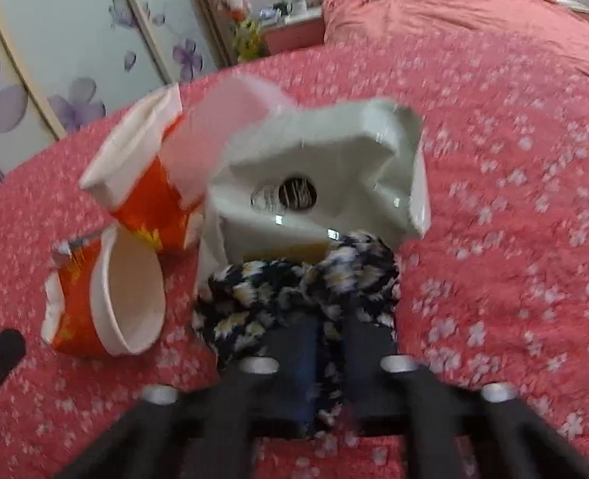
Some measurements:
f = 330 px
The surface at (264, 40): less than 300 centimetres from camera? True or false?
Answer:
true
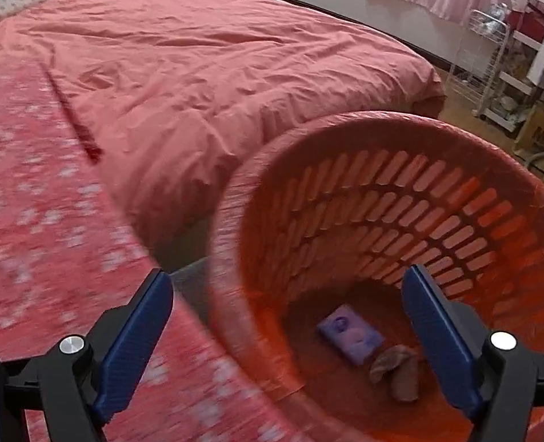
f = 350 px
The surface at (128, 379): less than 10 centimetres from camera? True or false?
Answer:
true
